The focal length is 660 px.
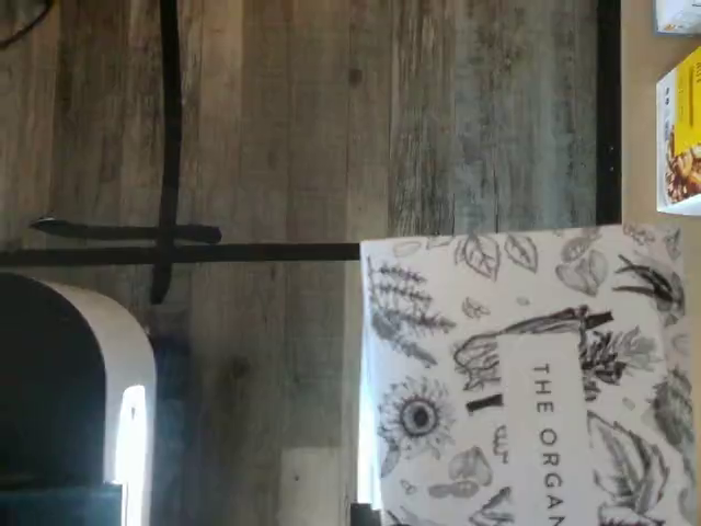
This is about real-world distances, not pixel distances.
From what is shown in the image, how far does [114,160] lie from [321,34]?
26.8 cm

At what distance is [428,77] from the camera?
0.737 meters

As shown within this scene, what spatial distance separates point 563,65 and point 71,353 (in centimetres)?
59.7

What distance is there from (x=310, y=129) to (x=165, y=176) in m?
0.167

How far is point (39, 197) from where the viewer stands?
0.722 metres

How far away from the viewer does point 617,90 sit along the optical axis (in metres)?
0.680

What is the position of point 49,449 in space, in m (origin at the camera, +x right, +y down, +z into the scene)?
(-0.176, 0.099, 0.377)

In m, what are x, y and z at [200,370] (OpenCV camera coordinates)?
(-0.169, 0.102, 0.703)

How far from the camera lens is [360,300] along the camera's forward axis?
28.05 inches

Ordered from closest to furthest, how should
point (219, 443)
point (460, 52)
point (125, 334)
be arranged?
point (125, 334) → point (219, 443) → point (460, 52)

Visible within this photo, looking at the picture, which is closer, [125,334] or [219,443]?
[125,334]

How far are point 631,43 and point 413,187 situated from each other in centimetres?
25.9

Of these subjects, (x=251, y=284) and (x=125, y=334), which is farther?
(x=251, y=284)

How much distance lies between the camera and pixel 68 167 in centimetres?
72.6

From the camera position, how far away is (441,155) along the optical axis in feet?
2.390

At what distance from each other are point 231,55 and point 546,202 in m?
0.384

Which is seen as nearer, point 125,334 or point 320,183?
point 125,334

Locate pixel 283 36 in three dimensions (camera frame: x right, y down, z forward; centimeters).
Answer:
(-8.6, -26.6, 74.2)

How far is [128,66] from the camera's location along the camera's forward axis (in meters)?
0.739

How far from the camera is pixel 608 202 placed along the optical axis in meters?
0.695

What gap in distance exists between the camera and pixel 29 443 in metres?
0.378

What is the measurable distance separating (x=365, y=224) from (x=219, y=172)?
170 mm

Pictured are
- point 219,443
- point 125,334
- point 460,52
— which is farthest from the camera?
point 460,52
